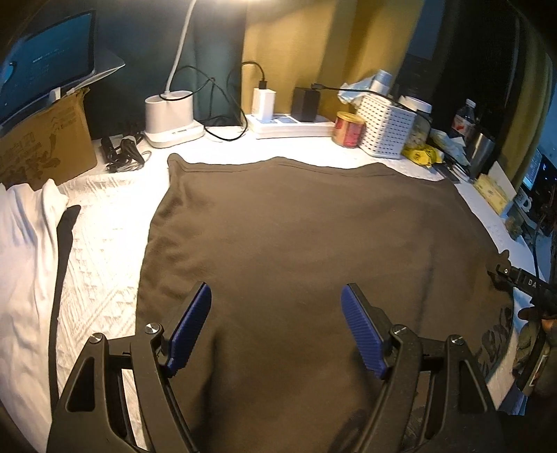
Taking depth into account, what's the distance between pixel (327, 52) and pixel (434, 161)?
[a] 202 millimeters
[b] 342 millimeters
b
Less than 500 millimeters between the lens and pixel (211, 148)?
[a] Yes
[b] No
a
How far off is pixel (211, 148) from pixel (272, 163)?
[a] 383 millimeters
[b] 103 millimeters
[c] 199 millimeters
b
farther from camera: pixel (327, 52) than pixel (277, 355)?
[a] No
[b] Yes
b
